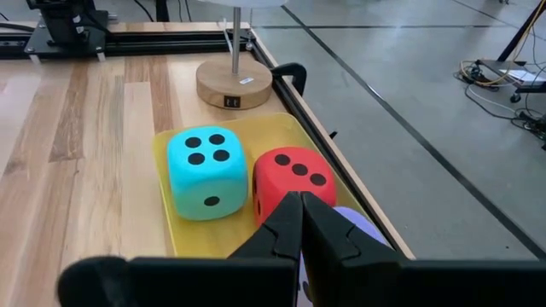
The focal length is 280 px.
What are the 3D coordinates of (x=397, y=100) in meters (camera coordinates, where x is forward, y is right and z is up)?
(2.263, 1.010, 0.441)

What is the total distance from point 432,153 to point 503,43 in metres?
2.895

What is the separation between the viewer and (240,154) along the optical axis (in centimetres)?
29.8

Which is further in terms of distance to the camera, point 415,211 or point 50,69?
point 415,211

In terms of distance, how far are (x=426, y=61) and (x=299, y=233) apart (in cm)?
339.3

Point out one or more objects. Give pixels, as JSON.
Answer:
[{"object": "purple die", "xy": [363, 226]}]

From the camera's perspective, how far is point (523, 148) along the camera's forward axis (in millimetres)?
2018

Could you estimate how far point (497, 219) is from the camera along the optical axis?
1506 millimetres

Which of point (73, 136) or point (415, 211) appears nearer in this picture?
point (73, 136)

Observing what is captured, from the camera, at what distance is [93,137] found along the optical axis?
397mm

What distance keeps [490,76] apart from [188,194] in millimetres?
3349

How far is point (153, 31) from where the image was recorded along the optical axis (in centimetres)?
65.6

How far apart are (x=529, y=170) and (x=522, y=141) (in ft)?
1.173

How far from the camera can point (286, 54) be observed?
8.496 ft

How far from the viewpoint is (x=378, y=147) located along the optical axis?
1.809m

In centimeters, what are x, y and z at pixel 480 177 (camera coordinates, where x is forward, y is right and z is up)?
(172.7, 129.5, -14.9)

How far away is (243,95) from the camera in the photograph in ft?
1.542
